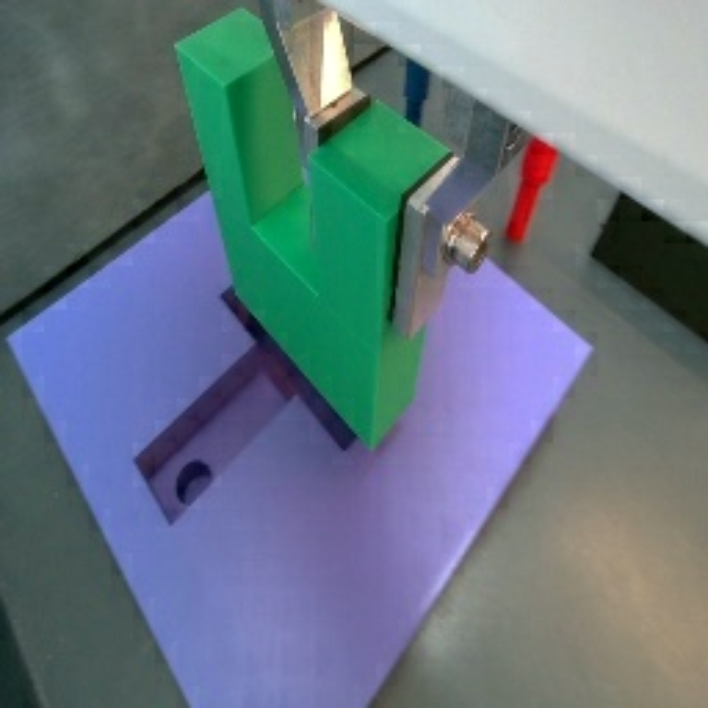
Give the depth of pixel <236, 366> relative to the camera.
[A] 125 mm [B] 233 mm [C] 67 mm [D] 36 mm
[B] 233 mm
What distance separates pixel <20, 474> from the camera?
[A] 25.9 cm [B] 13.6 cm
[A] 25.9 cm
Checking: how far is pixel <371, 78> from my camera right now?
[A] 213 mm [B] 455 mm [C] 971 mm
[B] 455 mm
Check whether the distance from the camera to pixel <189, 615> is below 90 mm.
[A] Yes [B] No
[B] No
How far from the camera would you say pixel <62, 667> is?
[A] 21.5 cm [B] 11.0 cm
[A] 21.5 cm
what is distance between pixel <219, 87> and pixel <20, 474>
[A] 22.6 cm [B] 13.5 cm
[A] 22.6 cm
